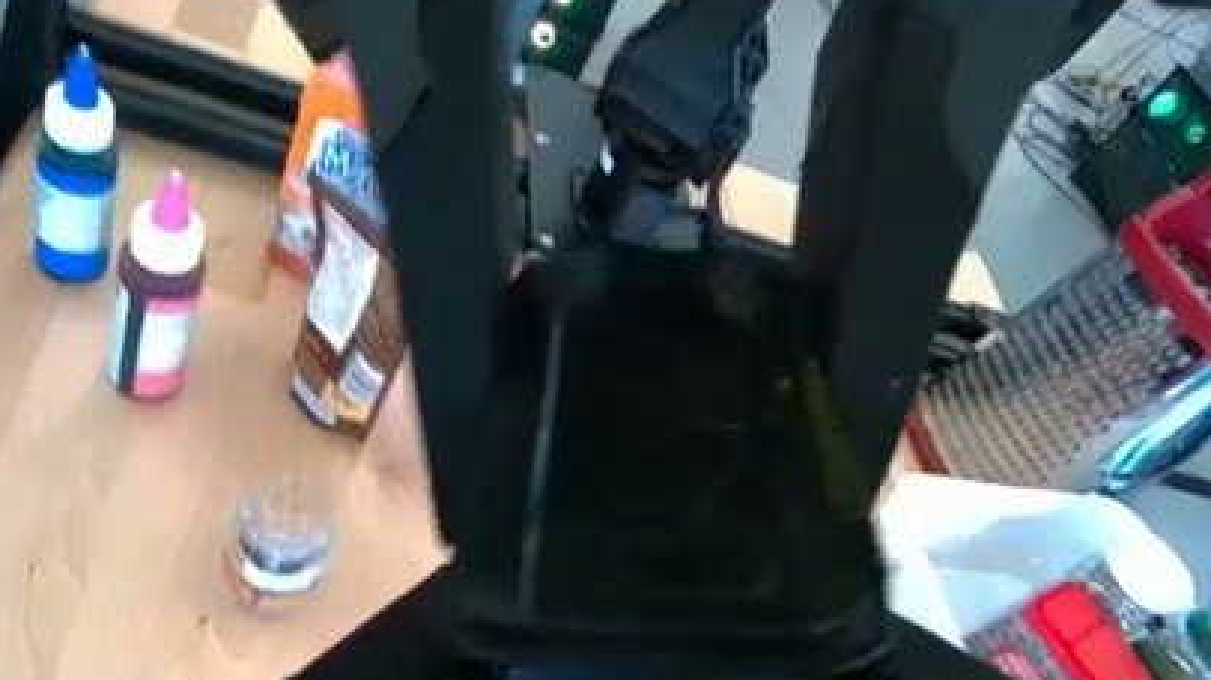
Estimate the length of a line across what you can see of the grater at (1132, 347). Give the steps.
Real span: about 12.3 cm
Endpoints: (1072, 273), (1205, 437)
Apparent span = sqrt((1205 - 1072)^2 + (437 - 273)^2) = 211 px
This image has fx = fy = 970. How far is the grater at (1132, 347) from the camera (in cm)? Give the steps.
Depth = focal length * real span / apparent span = 970 * 12.3 / 211 = 56.5 cm
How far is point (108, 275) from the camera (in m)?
0.488
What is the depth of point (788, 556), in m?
0.078
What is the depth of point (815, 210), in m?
0.102
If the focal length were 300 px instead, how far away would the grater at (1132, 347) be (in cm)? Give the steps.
Depth = focal length * real span / apparent span = 300 * 12.3 / 211 = 17.5 cm
